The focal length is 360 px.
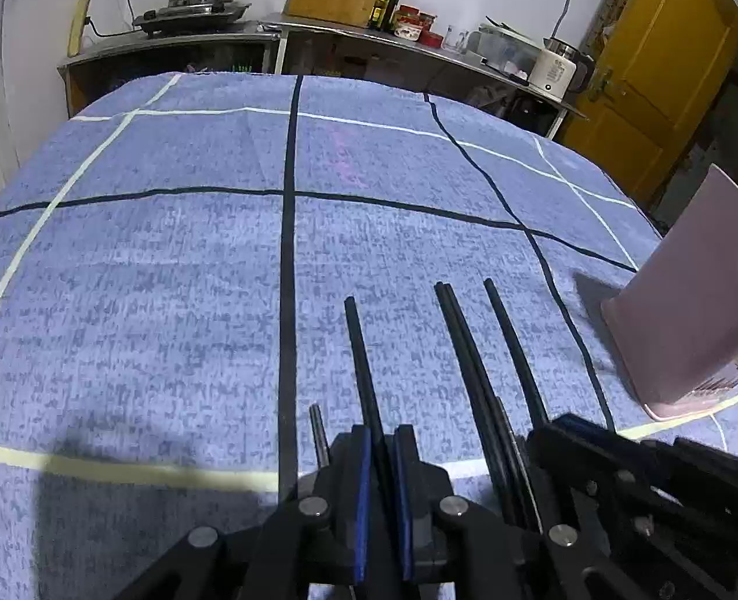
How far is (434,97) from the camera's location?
16.13 inches

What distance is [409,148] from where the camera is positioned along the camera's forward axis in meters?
0.292

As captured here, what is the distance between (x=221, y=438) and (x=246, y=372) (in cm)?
2.7

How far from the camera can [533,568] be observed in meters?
0.054

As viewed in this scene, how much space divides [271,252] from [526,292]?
14.5 cm

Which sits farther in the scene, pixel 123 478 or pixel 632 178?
pixel 632 178

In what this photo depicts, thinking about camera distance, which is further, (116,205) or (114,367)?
(116,205)

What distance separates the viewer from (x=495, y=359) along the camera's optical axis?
0.159 meters

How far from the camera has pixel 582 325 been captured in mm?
194

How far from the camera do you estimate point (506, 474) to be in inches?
4.78

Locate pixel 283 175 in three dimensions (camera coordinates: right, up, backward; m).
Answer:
(-0.055, 0.081, -0.216)

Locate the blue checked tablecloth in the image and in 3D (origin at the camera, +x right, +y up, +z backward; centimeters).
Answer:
(149,293), at (-9.6, 0.6, -13.5)

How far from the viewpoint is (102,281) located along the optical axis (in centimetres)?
13.2

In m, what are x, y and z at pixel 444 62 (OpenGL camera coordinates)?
(0.299, 0.994, -1.214)

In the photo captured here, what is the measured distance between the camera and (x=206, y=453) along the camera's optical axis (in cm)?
10.2

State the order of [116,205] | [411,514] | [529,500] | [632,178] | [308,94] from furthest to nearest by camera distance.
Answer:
[632,178] → [308,94] → [116,205] → [529,500] → [411,514]

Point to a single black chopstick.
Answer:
(360, 351)

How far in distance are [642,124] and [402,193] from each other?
5.639 feet

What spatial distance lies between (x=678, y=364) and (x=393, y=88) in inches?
16.90
